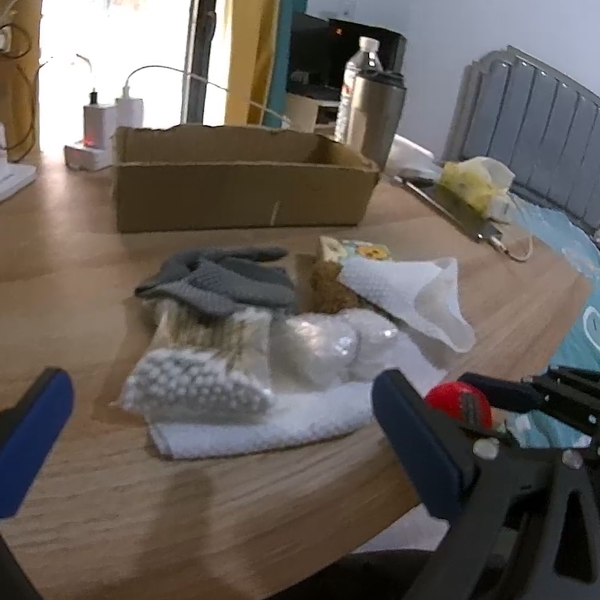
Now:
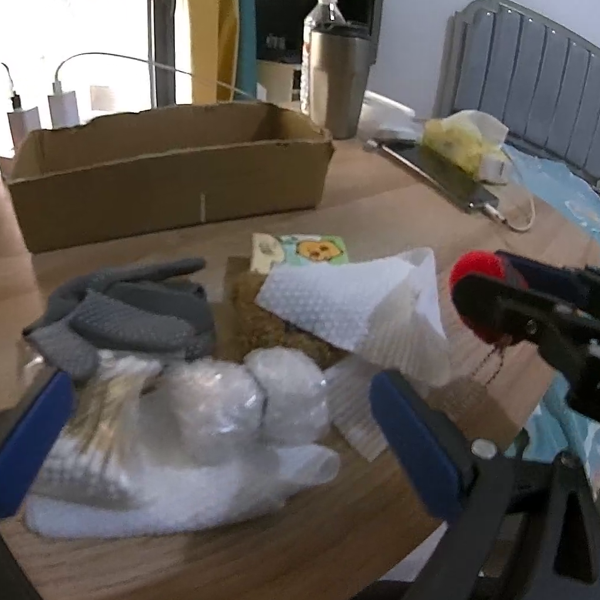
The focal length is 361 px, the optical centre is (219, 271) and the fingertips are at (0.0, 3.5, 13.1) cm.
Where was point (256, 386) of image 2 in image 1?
[354, 329]
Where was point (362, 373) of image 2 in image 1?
[414, 338]
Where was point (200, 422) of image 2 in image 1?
[315, 352]
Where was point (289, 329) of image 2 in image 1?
[360, 301]
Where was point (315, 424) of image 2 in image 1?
[387, 367]
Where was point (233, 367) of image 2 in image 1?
[332, 317]
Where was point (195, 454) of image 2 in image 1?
[308, 380]
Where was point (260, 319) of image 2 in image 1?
[340, 292]
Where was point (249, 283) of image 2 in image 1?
[327, 268]
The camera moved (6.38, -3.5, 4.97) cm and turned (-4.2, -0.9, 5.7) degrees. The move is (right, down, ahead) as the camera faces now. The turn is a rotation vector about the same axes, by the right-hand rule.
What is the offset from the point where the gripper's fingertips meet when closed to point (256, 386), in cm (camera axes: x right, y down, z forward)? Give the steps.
Same point in image 1: (354, 329)
Lens distortion: too large to triangulate
Estimated depth ≈ 13.7 cm
Right of the camera ≈ 1.5 cm
Down from the camera ≈ 4.6 cm
From the fingertips = (right, down, depth) - fingertips = (1.5, 4.6, 13.7) - (0.0, 3.5, 13.1) = (1.5, 1.1, 0.6) cm
Between the fingers? maybe
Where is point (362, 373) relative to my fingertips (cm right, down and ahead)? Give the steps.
Same point in image 1: (414, 338)
Lens distortion: significant, but it mostly cancels in the depth
Corrected for the turn = (414, 338) rotated by (4.2, 0.9, -5.7) degrees = (424, 292)
Parallax in y = 292 - 373 = -81 px
Pixels from centre = 292 - 271 = 21 px
Depth = (focal length · move down - pixels from centre · move ahead) / parallax = (361 · (-3.5) - 21 · 4.97) / (-81) = (-1263.5 - 104.37) / (-81) = -1367.87 / (-81) = 16.9 cm
Right of the camera ≈ 7.3 cm
Down from the camera ≈ 5.2 cm
From the fingertips = (right, down, depth) - fingertips = (7.3, 5.2, 16.9) - (0.0, 3.5, 13.1) = (7.3, 1.7, 3.8) cm
Between the fingers? no
